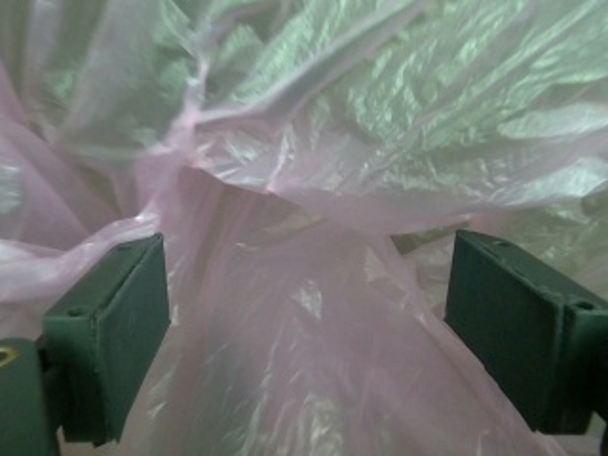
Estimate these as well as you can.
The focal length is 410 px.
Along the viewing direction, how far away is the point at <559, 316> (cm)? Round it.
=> 7 cm.
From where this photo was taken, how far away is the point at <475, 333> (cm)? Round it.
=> 9 cm.
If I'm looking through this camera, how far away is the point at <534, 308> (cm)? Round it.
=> 7 cm.
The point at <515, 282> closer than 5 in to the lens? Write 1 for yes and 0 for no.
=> 1
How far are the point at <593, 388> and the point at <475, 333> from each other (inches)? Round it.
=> 1 in.
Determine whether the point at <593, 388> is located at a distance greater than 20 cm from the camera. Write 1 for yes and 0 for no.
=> 0
